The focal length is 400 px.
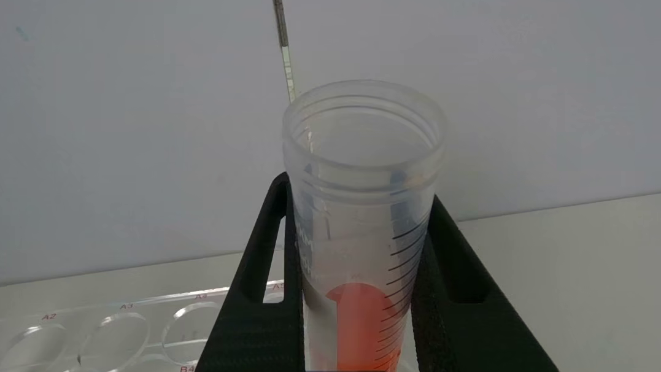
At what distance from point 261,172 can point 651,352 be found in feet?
0.882

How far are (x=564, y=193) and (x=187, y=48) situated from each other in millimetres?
311

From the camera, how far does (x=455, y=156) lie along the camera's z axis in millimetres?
295

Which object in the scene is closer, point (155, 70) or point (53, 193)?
point (155, 70)

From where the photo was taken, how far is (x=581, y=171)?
0.321 metres

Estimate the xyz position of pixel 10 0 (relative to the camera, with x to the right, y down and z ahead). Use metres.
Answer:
(-0.170, -0.099, 0.205)

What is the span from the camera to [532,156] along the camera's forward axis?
0.305 metres

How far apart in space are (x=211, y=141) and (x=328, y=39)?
101 mm

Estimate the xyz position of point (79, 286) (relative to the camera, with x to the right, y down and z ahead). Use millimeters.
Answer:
(-210, 84, 319)

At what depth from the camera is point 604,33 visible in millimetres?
255

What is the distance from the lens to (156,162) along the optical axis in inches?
10.59

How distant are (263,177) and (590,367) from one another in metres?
0.237

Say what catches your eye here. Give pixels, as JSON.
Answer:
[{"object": "orange-red pigment tube", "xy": [363, 232]}]

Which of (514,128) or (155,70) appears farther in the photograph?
(514,128)

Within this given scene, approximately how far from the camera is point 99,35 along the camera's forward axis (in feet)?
0.720

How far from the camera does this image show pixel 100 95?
0.239 m

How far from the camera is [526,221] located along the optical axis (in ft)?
1.133

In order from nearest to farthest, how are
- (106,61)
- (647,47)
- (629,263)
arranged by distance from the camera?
1. (106,61)
2. (647,47)
3. (629,263)
